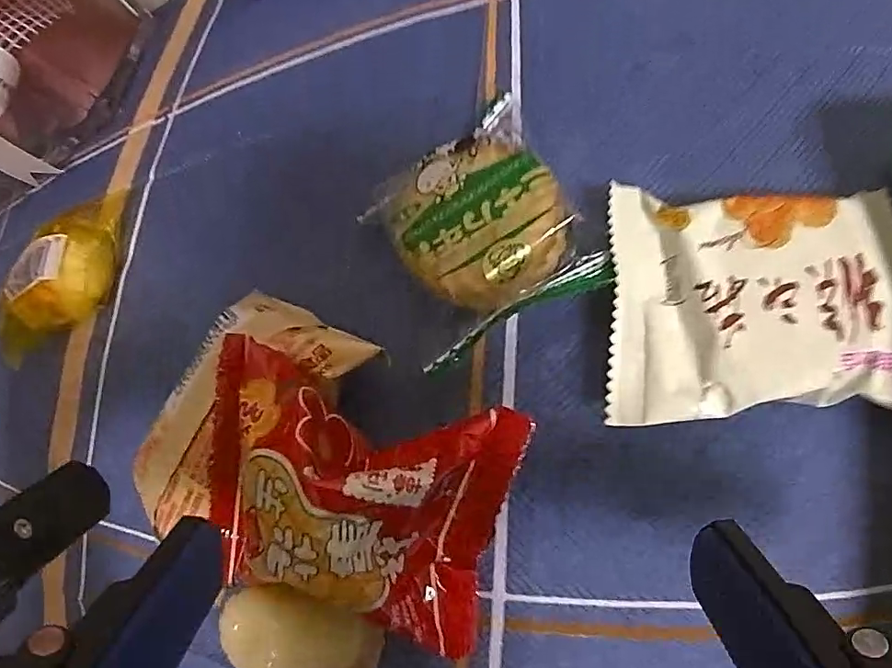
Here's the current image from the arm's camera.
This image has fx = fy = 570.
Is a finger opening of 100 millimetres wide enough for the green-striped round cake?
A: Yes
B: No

A

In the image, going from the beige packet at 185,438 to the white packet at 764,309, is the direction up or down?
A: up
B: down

A

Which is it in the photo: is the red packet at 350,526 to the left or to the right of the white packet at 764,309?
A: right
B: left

B

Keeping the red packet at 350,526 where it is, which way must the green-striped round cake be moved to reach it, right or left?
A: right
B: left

B

